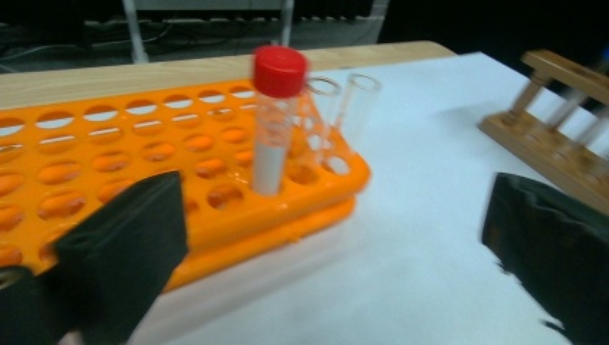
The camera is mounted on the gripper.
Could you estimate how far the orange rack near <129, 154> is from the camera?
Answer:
6.5 inches.
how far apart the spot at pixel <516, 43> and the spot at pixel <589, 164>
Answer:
33.6 inches.
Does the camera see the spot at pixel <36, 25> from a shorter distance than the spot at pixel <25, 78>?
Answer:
No.
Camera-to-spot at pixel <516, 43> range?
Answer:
37.4 inches.
